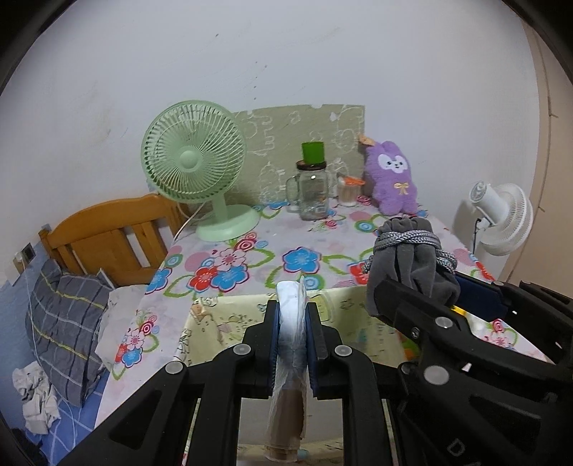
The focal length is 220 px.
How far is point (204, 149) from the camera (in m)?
0.350
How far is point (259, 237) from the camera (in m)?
0.504
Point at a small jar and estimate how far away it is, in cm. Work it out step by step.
Location: (347, 191)
Edge pixels: (337, 190), (360, 192)
Span in the image = √((360 − 337)² + (192 − 190)²) = 23 px
Actual span ≈ 6.3 cm
Distance from the camera = focal length × actual span / span in the image = 220 × 6.3 / 23 = 60.3 cm
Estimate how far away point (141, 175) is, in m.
0.562
